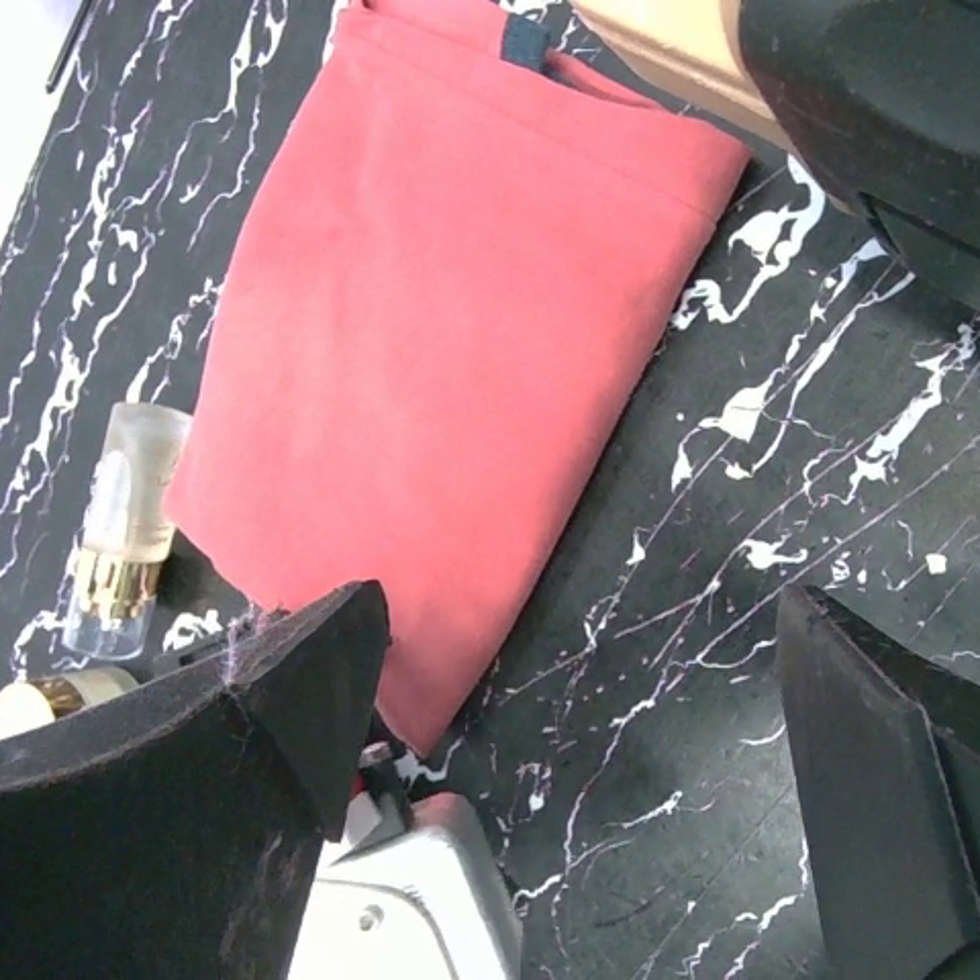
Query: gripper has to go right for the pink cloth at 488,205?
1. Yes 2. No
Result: 2
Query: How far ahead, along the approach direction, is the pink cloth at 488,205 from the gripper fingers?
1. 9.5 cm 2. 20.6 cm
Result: 2
